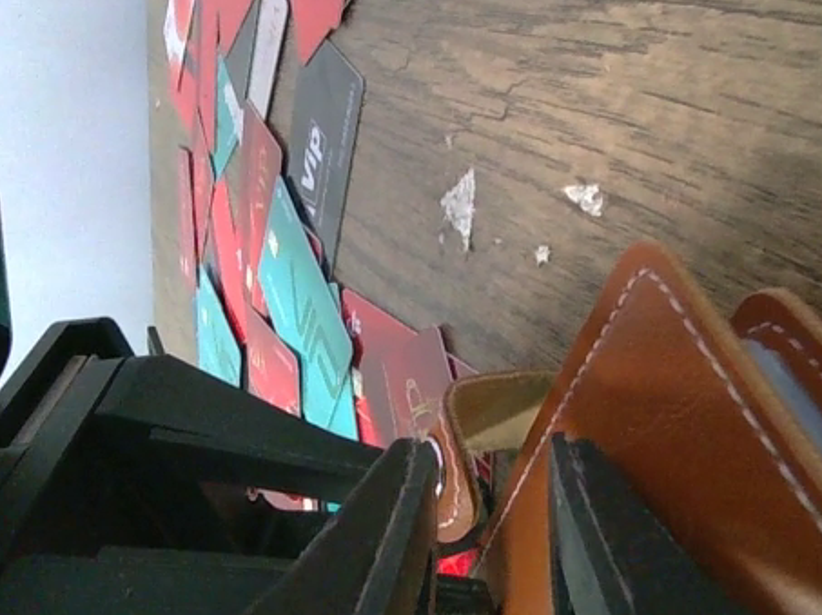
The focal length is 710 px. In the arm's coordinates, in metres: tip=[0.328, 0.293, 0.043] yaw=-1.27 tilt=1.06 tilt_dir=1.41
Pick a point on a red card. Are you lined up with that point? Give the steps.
Red card: pixel (182, 153)
Spot straight below the gripper: (649, 441)
Gap right in the picture ≈ -0.401 m
Gap up in the picture ≈ 0.067 m
Picture right, in the arm's axes = (cos(yaw), sin(yaw)) = (cos(-1.27), sin(-1.27)) = (0.296, -0.955)
Picture up, in the arm's axes = (-sin(yaw), cos(yaw)) = (0.955, 0.296)
Move = gap right × picture right + gap up × picture up = -0.401 × (0.296, -0.955) + 0.067 × (0.955, 0.296) = (-0.055, 0.403) m
Target = tip + move = (0.328, 0.293) + (-0.055, 0.403) = (0.273, 0.696) m
Length of the move = √((-0.055)² + 0.403²) = 0.407 m
Lined up (within 0.02 m)? 0.407 ≥ 0.02, so no
